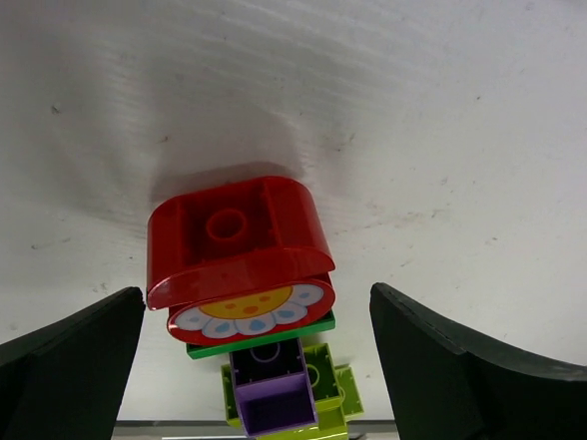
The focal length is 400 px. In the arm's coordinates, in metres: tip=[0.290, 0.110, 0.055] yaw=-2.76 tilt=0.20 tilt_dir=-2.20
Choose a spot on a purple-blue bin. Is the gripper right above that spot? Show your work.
Purple-blue bin: at (271, 379)
Where the gripper would land: (255, 293)
Error right in the image ≈ 0.002 m
Error up in the image ≈ -0.036 m
Image right, in the arm's axes = (cos(yaw), sin(yaw)) = (cos(-2.76), sin(-2.76)) = (-0.928, -0.372)
Image up, in the arm's axes = (-sin(yaw), cos(yaw)) = (0.372, -0.928)
Move = error right × image right + error up × image up = 0.002 × (-0.928, -0.372) + (-0.036) × (0.372, -0.928) = (-0.015, 0.033) m
New position = tip + move = (0.290, 0.110) + (-0.015, 0.033) = (0.275, 0.143) m
Length of the move = √((-0.015)² + 0.033²) = 0.036 m
Lined up (within 0.02 m)? 0.036 ≥ 0.02, so no
